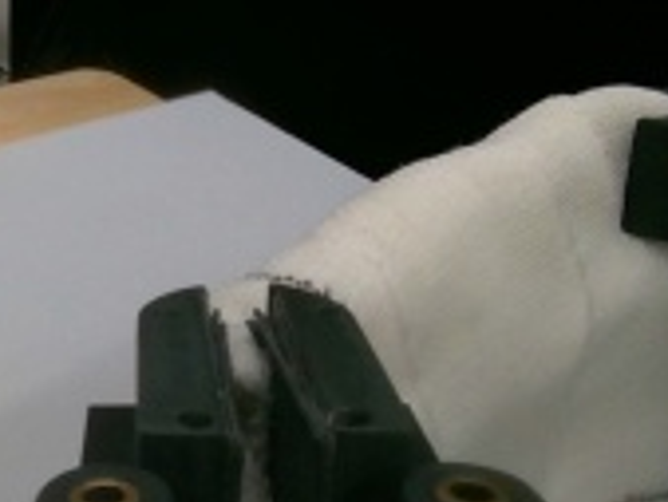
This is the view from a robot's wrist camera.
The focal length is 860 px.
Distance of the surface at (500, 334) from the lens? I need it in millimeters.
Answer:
164mm or so.
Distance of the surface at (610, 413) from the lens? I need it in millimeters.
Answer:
192mm or so.
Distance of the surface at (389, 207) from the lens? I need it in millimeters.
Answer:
155mm or so.
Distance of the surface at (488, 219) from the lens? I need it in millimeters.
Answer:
163mm or so.
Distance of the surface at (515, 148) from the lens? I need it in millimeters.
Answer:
176mm or so.
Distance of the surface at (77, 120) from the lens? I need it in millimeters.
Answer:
537mm or so.
